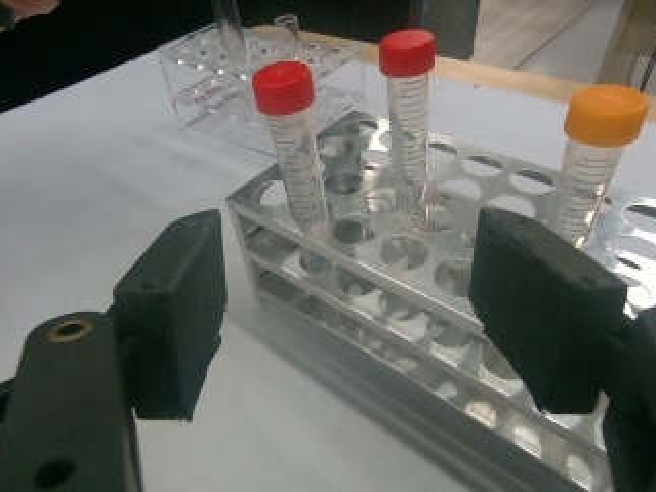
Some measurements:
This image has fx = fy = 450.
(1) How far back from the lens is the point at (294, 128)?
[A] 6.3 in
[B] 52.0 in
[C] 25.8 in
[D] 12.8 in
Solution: [A] 6.3 in
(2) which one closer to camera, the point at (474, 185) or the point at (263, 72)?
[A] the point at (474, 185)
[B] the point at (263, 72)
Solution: [B] the point at (263, 72)
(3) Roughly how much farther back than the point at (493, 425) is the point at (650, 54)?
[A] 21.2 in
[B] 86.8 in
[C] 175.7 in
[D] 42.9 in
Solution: [D] 42.9 in
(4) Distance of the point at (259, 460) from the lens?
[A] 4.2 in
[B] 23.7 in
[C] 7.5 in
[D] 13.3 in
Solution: [C] 7.5 in
